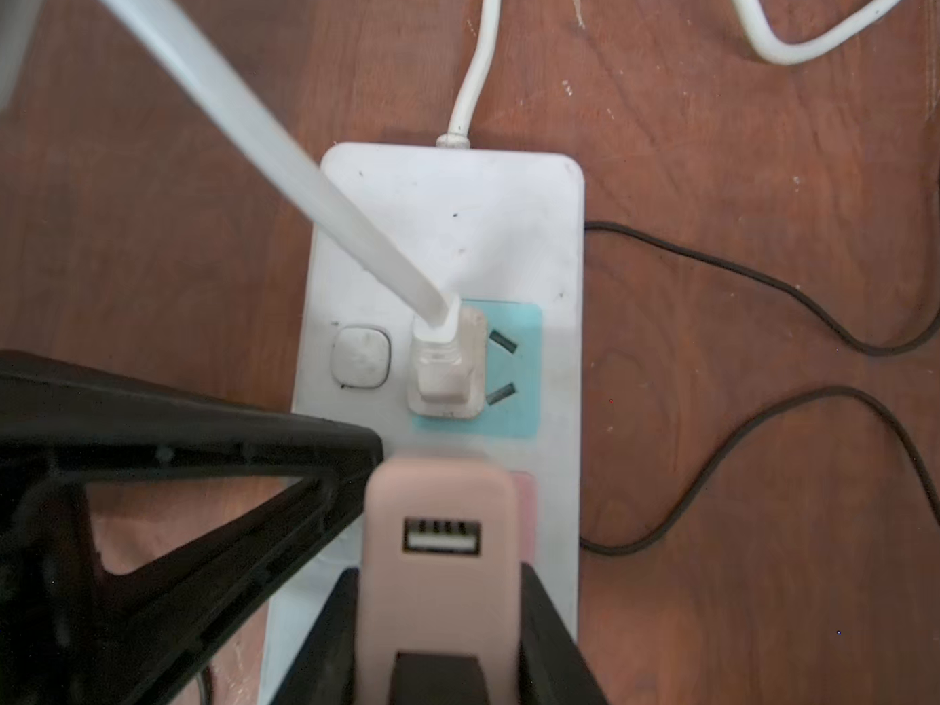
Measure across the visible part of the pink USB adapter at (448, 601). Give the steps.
Actual size ≈ 2.5 cm
Endpoints: (357, 600), (519, 603)
Size in pixels = √((519 − 357)² + (603 − 600)²) = 162 px
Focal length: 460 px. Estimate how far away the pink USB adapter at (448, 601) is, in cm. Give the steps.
Distance = focal length × actual size / size in pixels = 460 × 2.5 / 162 = 7.1 cm
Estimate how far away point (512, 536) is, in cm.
7.1
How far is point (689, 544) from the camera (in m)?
0.145
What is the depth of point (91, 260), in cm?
15.9
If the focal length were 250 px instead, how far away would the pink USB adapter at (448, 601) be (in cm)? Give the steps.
Distance = focal length × actual size / size in pixels = 250 × 2.5 / 162 = 3.9 cm
